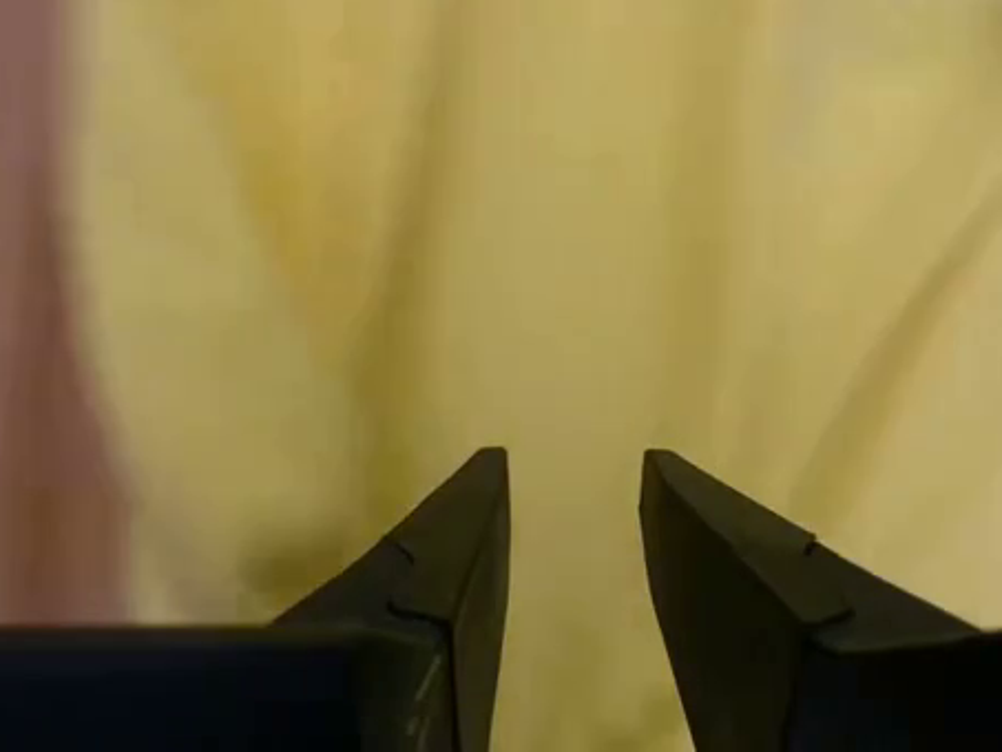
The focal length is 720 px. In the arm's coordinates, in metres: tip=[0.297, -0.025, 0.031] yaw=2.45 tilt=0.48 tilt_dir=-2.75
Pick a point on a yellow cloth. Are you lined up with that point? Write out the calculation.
Yellow cloth: at (764, 211)
Where the gripper would land: (529, 466)
Offset right in the image ≈ 0.054 m
Offset up in the image ≈ 0.056 m
Image right, in the arm's axes = (cos(yaw), sin(yaw)) = (cos(2.45), sin(2.45)) = (-0.770, 0.638)
Image up, in the arm's axes = (-sin(yaw), cos(yaw)) = (-0.638, -0.770)
Move = offset right × image right + offset up × image up = 0.054 × (-0.770, 0.638) + 0.056 × (-0.638, -0.770) = (-0.077, -0.009) m
Goal = tip + move = (0.297, -0.025) + (-0.077, -0.009) = (0.220, -0.034) m
Distance to move = √((-0.077)² + (-0.009)²) = 0.078 m
Lined up (within 0.02 m)? 0.078 ≥ 0.02, so no
